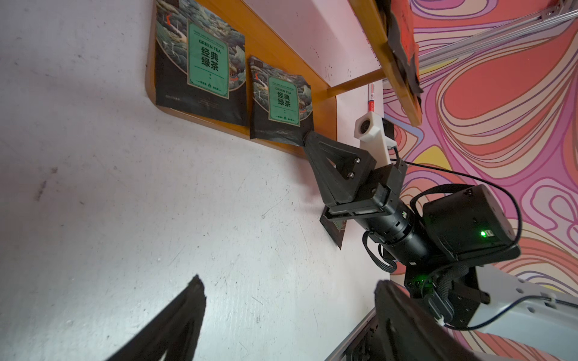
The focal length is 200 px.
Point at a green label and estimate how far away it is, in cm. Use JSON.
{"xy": [207, 49], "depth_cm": 17.2}
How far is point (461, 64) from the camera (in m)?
0.658
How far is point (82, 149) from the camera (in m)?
0.120
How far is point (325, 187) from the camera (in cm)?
23.3
